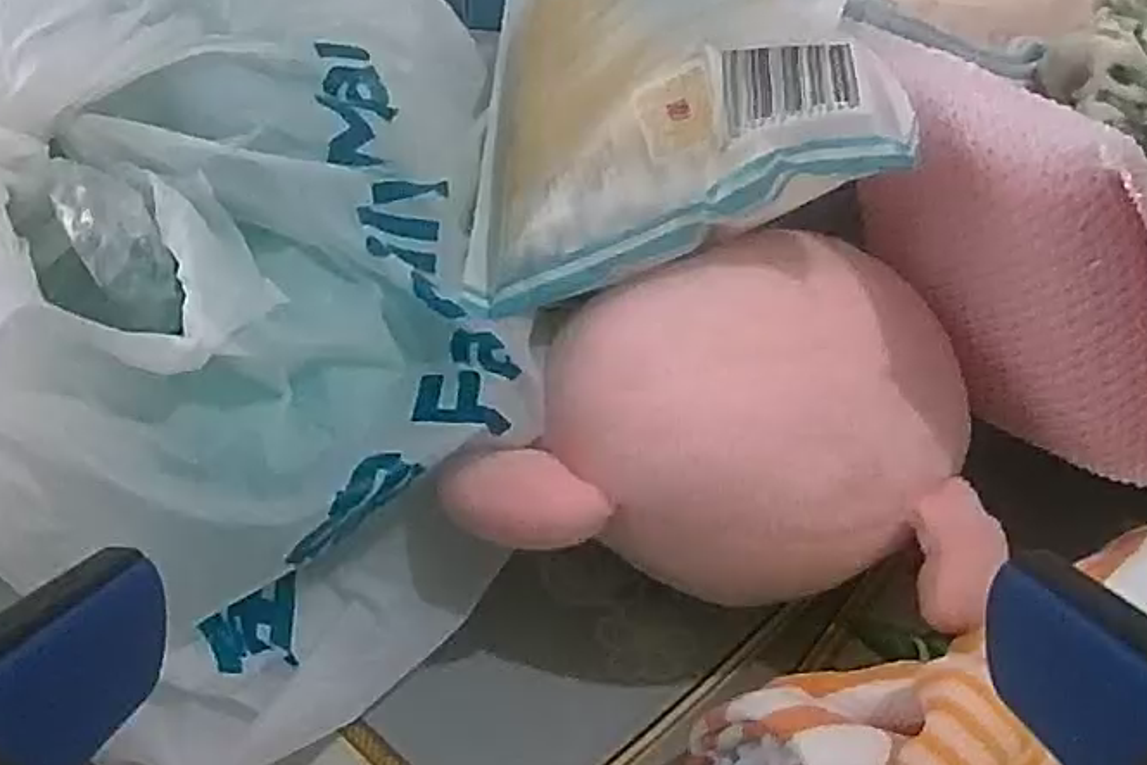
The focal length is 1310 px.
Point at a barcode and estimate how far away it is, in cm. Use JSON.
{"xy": [793, 83], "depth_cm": 26.1}
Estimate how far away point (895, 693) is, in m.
0.232
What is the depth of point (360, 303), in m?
0.238
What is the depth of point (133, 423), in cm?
20.4
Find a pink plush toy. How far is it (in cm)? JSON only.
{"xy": [760, 418], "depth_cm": 24.4}
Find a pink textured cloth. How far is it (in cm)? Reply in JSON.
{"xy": [1044, 280], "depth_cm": 24.5}
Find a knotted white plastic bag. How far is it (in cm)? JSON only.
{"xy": [69, 280], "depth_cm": 21.6}
